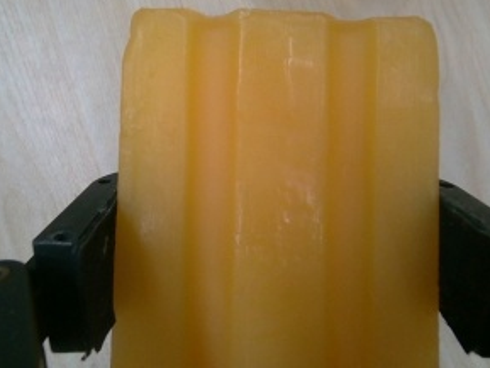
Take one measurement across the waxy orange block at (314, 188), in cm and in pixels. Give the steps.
Real size ≈ 6.7 cm
Edges: (117, 188), (438, 188)
Size in pixels = 438 - 117 = 321 px
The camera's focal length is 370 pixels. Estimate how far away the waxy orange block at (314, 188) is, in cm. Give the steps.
Distance = focal length * real size / size in pixels = 370 * 6.7 / 321 = 7.7 cm
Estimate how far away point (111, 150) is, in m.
0.148
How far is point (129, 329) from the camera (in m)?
0.076
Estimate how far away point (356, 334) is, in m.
0.074
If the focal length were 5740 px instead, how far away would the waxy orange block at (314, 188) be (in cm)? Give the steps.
Distance = focal length * real size / size in pixels = 5740 * 6.7 / 321 = 119.8 cm
